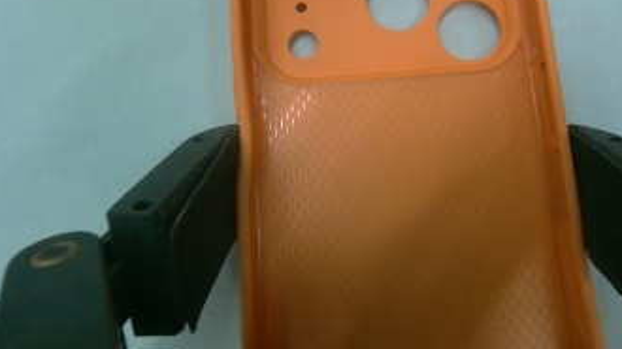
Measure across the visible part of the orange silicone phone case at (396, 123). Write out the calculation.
Actual size ≈ 6.8 cm
Edges: (241, 129), (561, 118)
Size in pixels = √((561 − 241)² + (129 − 118)²) = 320 px
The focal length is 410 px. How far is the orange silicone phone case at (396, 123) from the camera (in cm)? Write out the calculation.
Distance = focal length × actual size / size in pixels = 410 × 6.8 / 320 = 8.7 cm
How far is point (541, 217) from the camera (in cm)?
8.8
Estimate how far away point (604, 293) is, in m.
0.087
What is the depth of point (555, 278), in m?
0.086
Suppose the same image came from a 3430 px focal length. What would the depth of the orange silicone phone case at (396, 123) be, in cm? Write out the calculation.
Distance = focal length × actual size / size in pixels = 3430 × 6.8 / 320 = 72.9 cm
